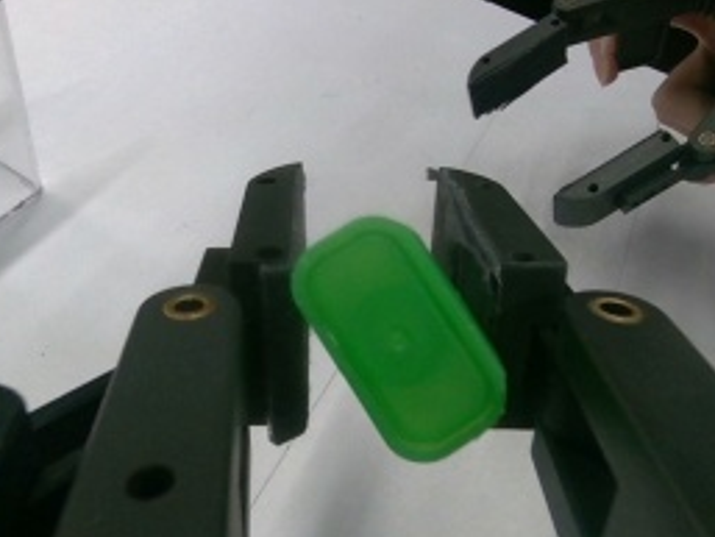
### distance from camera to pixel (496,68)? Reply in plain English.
In this image, the depth of pixel (496,68) is roughly 22.5 centimeters.

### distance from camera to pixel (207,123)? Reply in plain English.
In this image, the depth of pixel (207,123) is roughly 30.3 centimeters.

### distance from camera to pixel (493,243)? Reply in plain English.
In this image, the depth of pixel (493,243) is roughly 9.0 centimeters.

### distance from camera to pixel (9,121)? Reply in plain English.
In this image, the depth of pixel (9,121) is roughly 21.6 centimeters.

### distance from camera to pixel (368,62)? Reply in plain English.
In this image, the depth of pixel (368,62) is roughly 37.5 centimeters.

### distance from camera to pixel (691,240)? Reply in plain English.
In this image, the depth of pixel (691,240) is roughly 33.6 centimeters.

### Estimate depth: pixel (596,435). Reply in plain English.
Seen from the camera, pixel (596,435) lies at a depth of 6.8 centimeters.

